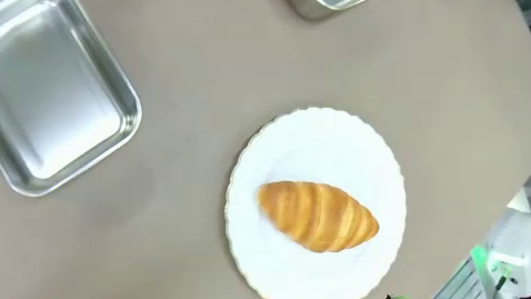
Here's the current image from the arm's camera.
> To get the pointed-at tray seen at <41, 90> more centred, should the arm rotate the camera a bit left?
yes
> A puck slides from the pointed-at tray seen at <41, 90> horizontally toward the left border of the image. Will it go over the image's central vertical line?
no
